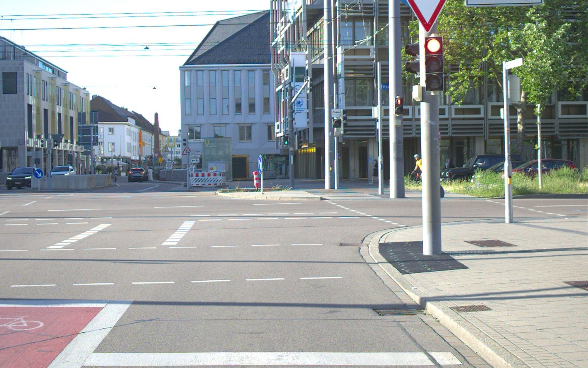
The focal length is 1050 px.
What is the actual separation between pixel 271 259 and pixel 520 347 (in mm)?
7859

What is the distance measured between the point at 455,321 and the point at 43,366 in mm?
3810

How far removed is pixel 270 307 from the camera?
35.3 feet

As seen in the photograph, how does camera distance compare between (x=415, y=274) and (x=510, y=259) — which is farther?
(x=510, y=259)

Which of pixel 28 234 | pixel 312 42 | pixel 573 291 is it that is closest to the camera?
pixel 573 291

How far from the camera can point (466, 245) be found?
17.8m

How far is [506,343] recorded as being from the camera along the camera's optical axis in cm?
816

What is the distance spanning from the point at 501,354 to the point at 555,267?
596cm

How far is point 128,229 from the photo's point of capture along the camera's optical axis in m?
22.4

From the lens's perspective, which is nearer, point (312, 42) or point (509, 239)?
point (509, 239)

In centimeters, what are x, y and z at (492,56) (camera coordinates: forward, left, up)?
(6693, -1281, 785)

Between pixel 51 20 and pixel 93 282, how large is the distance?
26.9 metres

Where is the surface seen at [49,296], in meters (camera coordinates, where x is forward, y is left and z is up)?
(11.28, 2.61, -1.24)

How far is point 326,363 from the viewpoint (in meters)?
7.80

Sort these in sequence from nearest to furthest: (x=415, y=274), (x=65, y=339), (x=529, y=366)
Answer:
(x=529, y=366)
(x=65, y=339)
(x=415, y=274)

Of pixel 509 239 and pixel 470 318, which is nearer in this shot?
pixel 470 318

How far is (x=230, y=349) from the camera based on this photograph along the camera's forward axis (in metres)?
8.30

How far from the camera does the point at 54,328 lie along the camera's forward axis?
30.6 feet

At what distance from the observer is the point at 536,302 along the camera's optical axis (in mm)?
10412

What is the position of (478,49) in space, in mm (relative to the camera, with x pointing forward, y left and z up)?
(71993, -12767, 8870)

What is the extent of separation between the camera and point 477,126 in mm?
71031

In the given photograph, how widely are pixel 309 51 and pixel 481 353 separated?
68954mm

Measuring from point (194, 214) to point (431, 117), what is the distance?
147 ft
